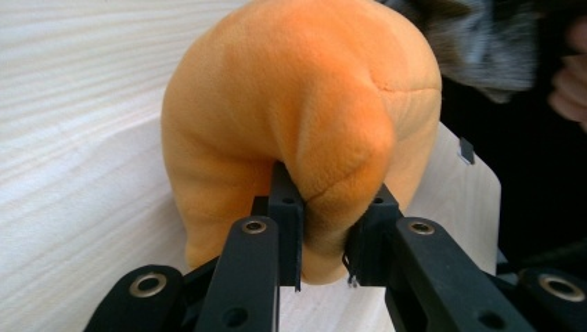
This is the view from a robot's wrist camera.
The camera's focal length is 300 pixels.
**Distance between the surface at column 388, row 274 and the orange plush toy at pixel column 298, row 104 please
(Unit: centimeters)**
around 5.1 cm

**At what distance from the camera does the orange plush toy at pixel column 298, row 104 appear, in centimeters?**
around 7.6 cm

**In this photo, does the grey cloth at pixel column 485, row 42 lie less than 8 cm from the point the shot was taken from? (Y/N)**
N

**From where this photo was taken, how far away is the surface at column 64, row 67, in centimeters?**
around 17.8 cm

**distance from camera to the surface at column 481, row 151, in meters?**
around 0.453 m

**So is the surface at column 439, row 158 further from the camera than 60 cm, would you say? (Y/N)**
N

